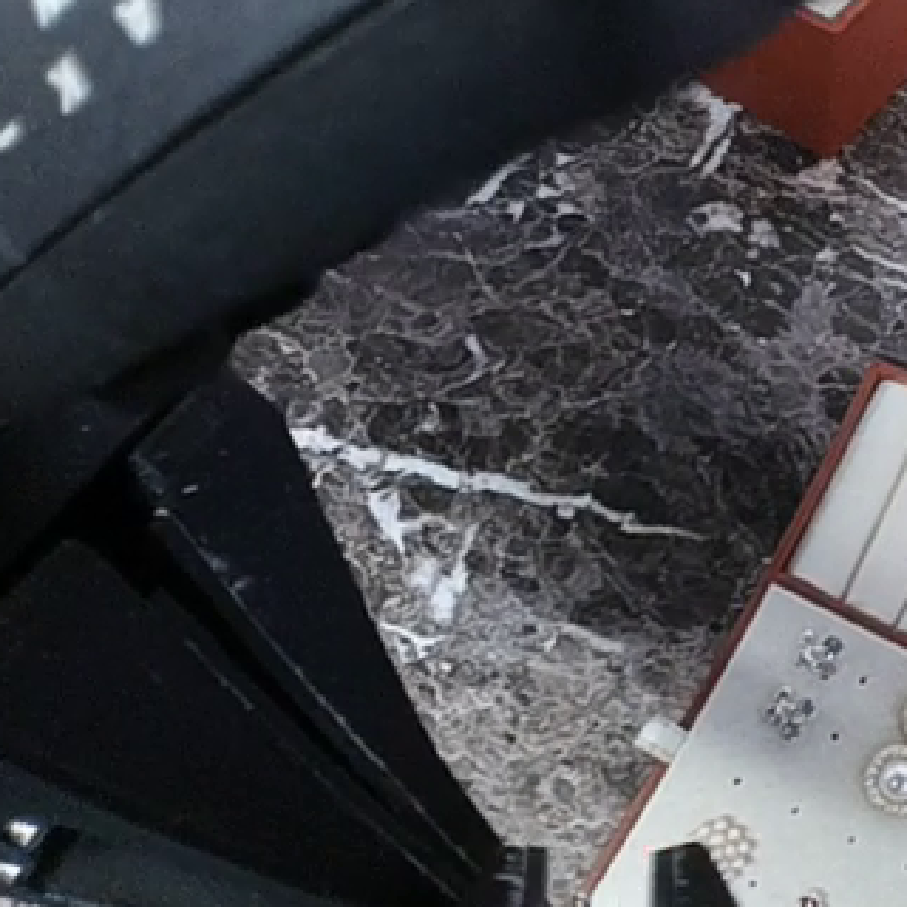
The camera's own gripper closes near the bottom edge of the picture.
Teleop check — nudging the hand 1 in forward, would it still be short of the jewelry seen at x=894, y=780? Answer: Yes
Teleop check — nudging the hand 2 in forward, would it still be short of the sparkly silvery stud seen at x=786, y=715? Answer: Yes
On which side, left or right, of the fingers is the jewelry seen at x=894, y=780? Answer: Right
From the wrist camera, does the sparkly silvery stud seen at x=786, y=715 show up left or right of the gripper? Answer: Right
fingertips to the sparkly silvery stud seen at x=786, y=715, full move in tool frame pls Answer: 1.6 in right, 2.6 in down, 3.6 in forward
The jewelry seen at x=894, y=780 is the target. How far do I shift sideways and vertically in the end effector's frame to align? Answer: 2.5 in right, 2.8 in down
